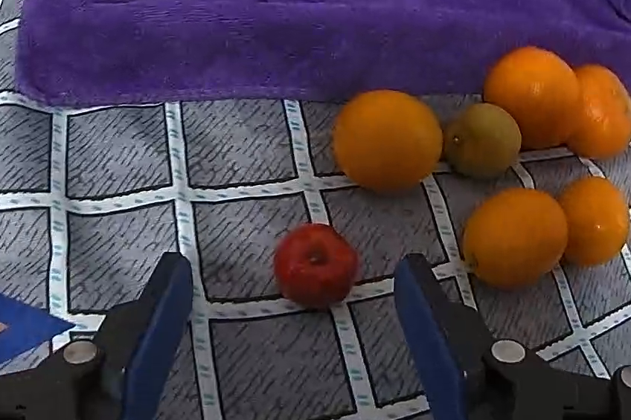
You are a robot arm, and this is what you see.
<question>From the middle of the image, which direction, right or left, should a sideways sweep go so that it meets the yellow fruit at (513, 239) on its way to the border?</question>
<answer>right</answer>
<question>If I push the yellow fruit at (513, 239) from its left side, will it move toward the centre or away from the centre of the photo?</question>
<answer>away from the centre</answer>
